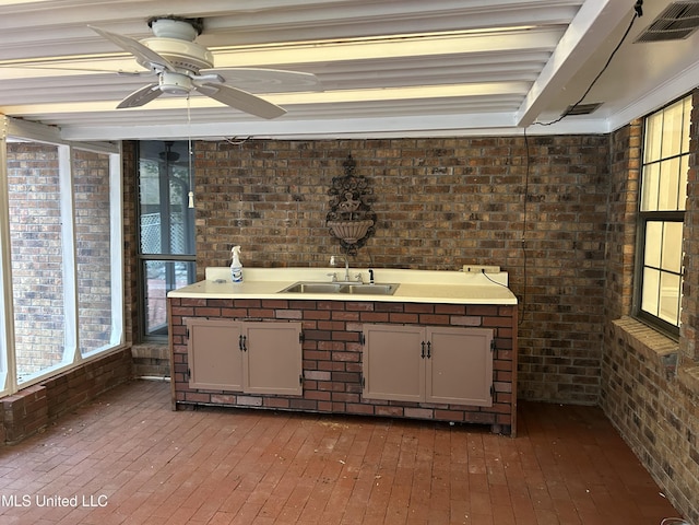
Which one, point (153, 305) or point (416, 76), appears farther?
point (153, 305)

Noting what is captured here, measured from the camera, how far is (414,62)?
255 centimetres

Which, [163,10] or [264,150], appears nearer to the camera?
[163,10]

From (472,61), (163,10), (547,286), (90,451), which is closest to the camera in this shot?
(163,10)

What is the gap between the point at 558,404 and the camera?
4184mm

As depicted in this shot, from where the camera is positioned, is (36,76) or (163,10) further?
(36,76)

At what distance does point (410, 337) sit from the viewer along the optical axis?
365cm

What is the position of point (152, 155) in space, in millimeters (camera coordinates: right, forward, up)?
(-1848, 4770, 998)

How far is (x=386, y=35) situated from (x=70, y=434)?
11.1ft

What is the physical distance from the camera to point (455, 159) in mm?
4203

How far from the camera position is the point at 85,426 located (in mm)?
3779

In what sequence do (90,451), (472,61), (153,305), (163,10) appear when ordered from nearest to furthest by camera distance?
1. (163,10)
2. (472,61)
3. (90,451)
4. (153,305)

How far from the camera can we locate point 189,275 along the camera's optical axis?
4832 mm

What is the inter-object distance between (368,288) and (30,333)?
301 cm

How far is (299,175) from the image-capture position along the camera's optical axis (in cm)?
444

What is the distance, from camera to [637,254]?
359 cm

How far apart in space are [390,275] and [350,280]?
0.35m

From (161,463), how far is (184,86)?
2.35 metres

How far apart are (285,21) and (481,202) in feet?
8.50

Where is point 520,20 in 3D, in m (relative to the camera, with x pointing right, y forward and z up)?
(0.68, 2.03, 0.96)

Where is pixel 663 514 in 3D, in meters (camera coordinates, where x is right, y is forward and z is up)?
(1.64, 2.65, -1.31)

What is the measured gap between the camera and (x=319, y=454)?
131 inches

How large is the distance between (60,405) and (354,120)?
3184mm
